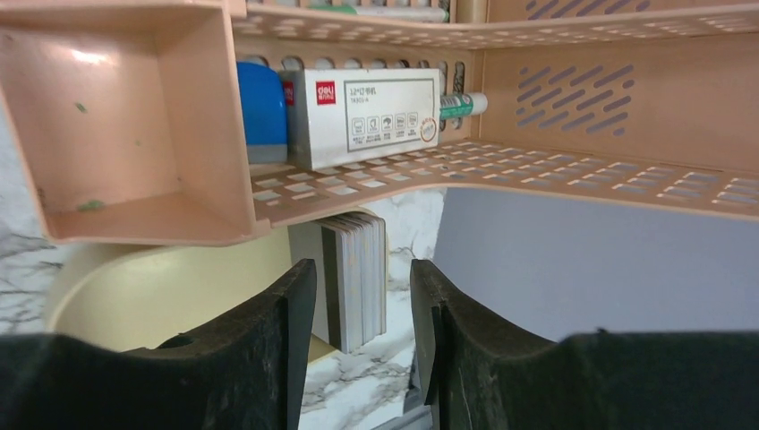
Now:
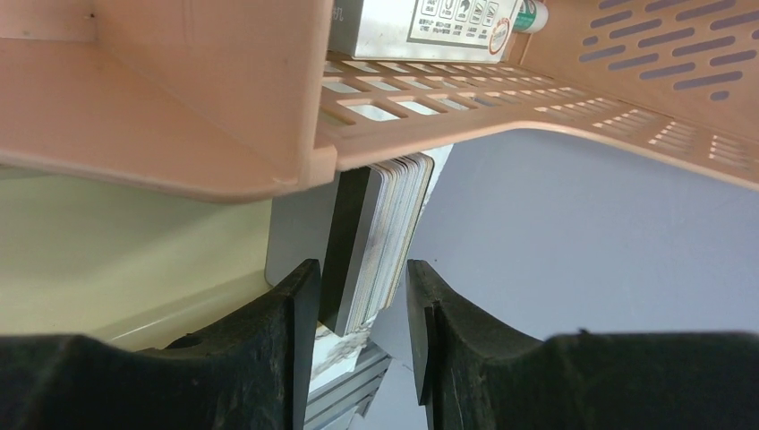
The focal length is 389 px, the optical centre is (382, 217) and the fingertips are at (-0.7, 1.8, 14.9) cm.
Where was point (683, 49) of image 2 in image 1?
[582, 104]
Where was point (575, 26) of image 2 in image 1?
[508, 103]
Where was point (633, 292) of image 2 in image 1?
[625, 304]
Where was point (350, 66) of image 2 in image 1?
[319, 173]
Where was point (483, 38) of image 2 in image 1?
[413, 134]
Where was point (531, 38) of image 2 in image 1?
[481, 118]
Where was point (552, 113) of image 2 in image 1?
[456, 175]
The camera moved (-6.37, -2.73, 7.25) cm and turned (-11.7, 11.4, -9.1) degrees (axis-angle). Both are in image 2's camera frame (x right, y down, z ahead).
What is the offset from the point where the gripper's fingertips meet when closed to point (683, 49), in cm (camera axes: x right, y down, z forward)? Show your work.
Same point in image 1: (582, 104)
Lens distortion: small
Without the rotation = (582, 104) rotated by (11.7, -11.4, 9.1) degrees = (524, 53)
Shift in x = 524 − 683 = -159 px
Pixels from centre = 524 − 382 = 142 px
Depth = (focal length × move right − pixels from centre × move ahead) / shift = (389 × (-6.37) − 142 × 7.25) / (-159) = (-2477.93 − 1029.5) / (-159) = -3507.43 / (-159) = 22.1 cm
Right of the camera ≈ 17.3 cm
Down from the camera ≈ -9.7 cm
Offset = (right, down, depth) − fingertips = (17.3, -9.7, 22.1) − (-0.7, 1.8, 14.9) = (18.0, -11.5, 7.2) cm
Between the fingers? no
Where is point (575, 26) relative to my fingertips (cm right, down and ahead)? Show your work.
Same point in image 1: (508, 103)
Lens distortion: small
Without the rotation = (508, 103) rotated by (11.7, -11.4, 9.1) degrees = (456, 35)
Shift in x = 456 − 575 = -119 px
Pixels from centre = 456 − 382 = 74 px
Depth = (focal length × move right − pixels from centre × move ahead) / shift = (389 × (-6.37) − 74 × 7.25) / (-119) = (-2477.93 − 536.5) / (-119) = -3014.43 / (-119) = 25.3 cm
Right of the camera ≈ 12.7 cm
Down from the camera ≈ -12.6 cm
Offset = (right, down, depth) − fingertips = (12.7, -12.6, 25.3) − (-0.7, 1.8, 14.9) = (13.4, -14.4, 10.4) cm
Between the fingers? no
